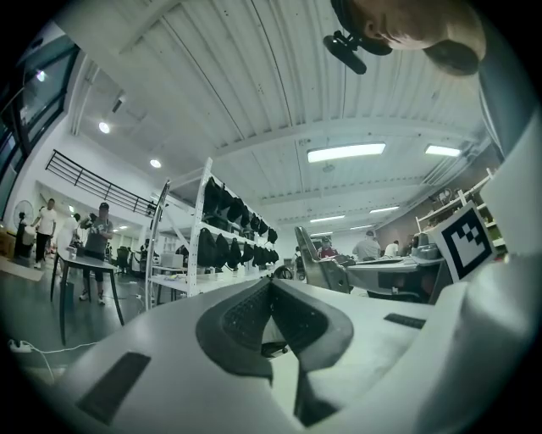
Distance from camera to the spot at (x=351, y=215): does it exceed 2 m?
Yes
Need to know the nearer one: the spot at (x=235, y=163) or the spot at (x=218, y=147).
Between the spot at (x=235, y=163) and the spot at (x=218, y=147), the lens is nearest to the spot at (x=218, y=147).
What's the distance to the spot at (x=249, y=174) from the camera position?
From the viewpoint of this photo, the spot at (x=249, y=174) is 2.61 m away.
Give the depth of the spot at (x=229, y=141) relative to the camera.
The z-distance from the camera to the spot at (x=229, y=141) is 1.81 m.
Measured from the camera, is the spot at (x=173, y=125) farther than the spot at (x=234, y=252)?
Yes
